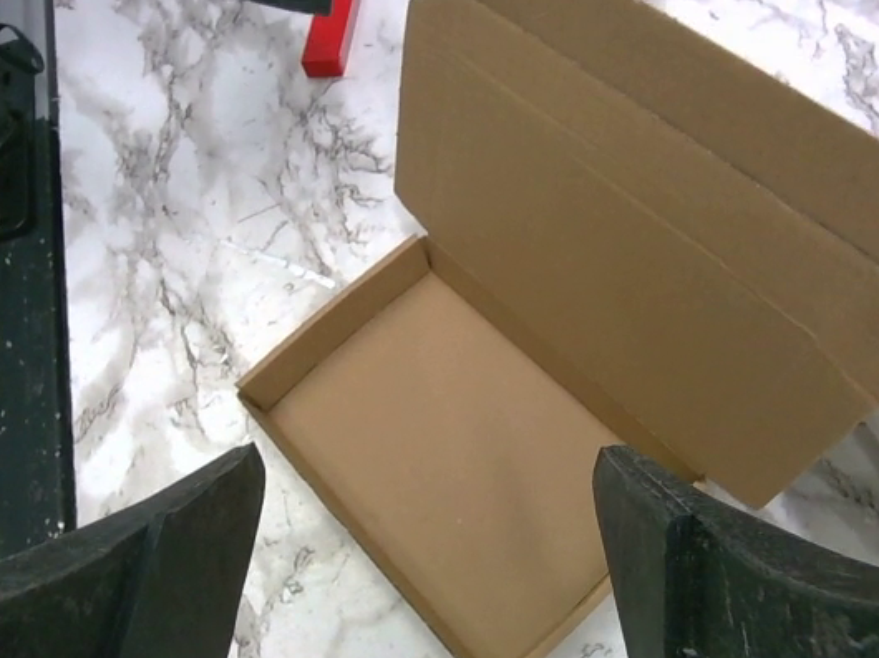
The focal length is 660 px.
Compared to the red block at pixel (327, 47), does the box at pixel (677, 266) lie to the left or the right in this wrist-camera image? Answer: right
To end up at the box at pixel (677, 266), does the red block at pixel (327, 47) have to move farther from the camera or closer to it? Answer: closer
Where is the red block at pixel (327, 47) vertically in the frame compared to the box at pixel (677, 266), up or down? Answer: up
